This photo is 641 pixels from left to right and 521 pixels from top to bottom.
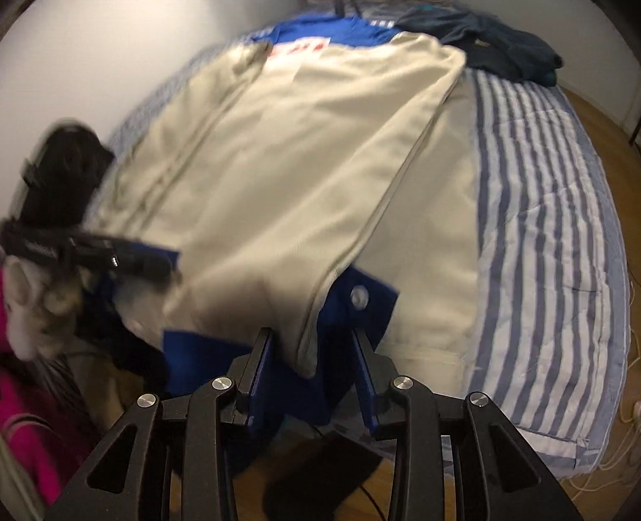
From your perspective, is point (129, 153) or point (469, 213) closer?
point (469, 213)

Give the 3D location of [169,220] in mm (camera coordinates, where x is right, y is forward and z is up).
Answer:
(-140, 212, 39)

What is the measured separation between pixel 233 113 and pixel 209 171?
10.6cm

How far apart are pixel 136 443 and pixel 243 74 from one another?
1.631ft

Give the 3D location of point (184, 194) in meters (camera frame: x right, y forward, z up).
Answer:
(-0.132, 0.223, 0.066)

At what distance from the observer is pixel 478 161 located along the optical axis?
0.217 metres

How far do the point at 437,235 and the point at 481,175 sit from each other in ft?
0.328

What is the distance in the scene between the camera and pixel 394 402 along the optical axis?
0.230 feet

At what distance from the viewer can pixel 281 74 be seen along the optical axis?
312 mm

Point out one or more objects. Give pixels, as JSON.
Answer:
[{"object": "dark garment", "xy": [497, 44]}, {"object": "striped bed", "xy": [539, 224]}]

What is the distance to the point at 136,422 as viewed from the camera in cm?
4.9

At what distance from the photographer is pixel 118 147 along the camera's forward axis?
1.183ft

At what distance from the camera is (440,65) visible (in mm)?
258

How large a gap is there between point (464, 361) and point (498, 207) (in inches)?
5.60

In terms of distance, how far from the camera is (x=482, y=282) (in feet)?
0.566

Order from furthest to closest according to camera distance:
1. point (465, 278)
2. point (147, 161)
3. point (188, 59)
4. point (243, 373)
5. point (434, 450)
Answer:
point (188, 59) → point (147, 161) → point (465, 278) → point (243, 373) → point (434, 450)

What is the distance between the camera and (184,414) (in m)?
0.060
